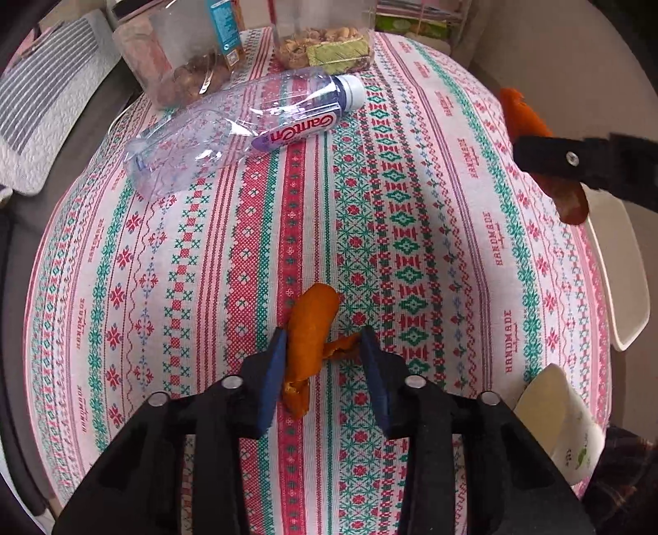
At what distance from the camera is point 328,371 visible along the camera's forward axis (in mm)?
128

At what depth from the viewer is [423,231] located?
0.498 ft

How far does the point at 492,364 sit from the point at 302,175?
7.02 inches

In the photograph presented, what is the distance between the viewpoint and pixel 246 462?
11.0 centimetres

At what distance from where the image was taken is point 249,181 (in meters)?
0.164

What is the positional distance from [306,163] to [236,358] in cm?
13.7

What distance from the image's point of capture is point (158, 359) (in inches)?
4.94

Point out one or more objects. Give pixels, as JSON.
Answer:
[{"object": "cream bowl", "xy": [564, 419]}, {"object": "empty clear plastic bottle", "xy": [242, 127]}]

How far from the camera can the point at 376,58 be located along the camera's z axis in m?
0.223

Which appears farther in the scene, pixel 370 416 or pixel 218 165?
pixel 218 165

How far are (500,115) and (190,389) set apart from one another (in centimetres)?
37.5

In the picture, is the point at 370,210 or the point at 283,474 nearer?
the point at 283,474

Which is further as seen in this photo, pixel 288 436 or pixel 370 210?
pixel 370 210

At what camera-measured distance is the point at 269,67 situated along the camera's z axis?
0.212 metres

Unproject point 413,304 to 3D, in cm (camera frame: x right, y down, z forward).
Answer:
(5.0, 1.8, 13.7)

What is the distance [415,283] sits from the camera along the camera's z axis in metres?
0.142

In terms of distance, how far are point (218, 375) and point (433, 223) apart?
16.1 centimetres

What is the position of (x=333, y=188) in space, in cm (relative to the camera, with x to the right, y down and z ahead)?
(0.6, -5.6, 16.2)
